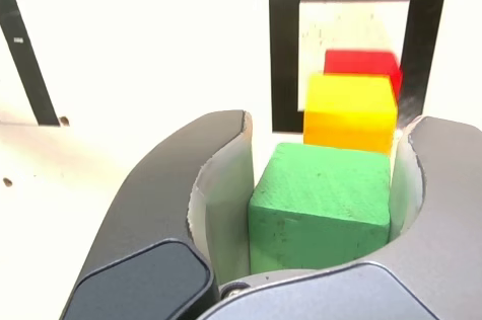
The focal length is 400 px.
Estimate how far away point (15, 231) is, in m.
0.40
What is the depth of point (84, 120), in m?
0.31
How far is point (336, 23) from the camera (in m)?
0.23
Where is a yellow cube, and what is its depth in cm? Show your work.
Pixel: (350, 110)
Opposite edges: (305, 104), (396, 117)
Size in pixels = sqrt((396 - 305)^2 + (117 - 104)^2) = 92 px
Physical size: about 4.0 cm
Depth = focal length * physical size / size in pixels = 400 * 4.0 / 92 = 17.4 cm
